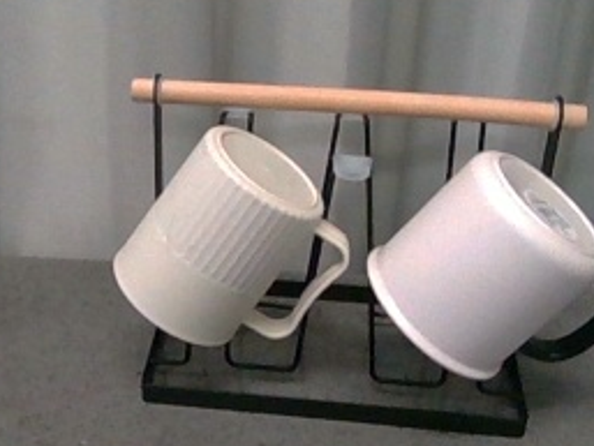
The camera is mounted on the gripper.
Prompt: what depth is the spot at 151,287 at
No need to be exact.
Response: The spot at 151,287 has a depth from the camera of 19in.

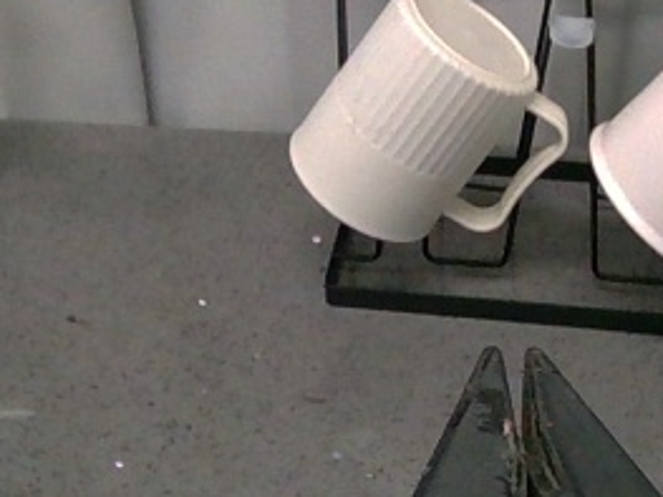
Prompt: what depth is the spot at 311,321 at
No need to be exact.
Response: The spot at 311,321 has a depth from the camera of 20in.

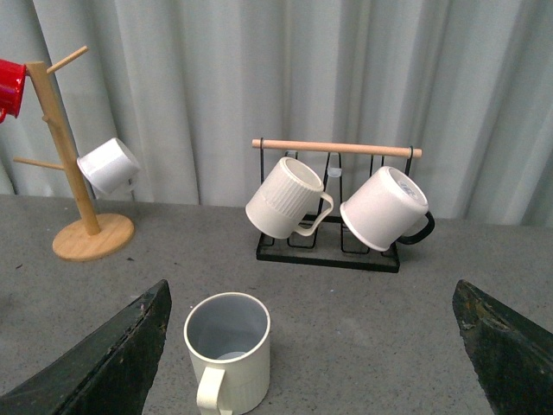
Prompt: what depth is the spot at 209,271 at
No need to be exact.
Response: The spot at 209,271 has a depth from the camera of 21in.

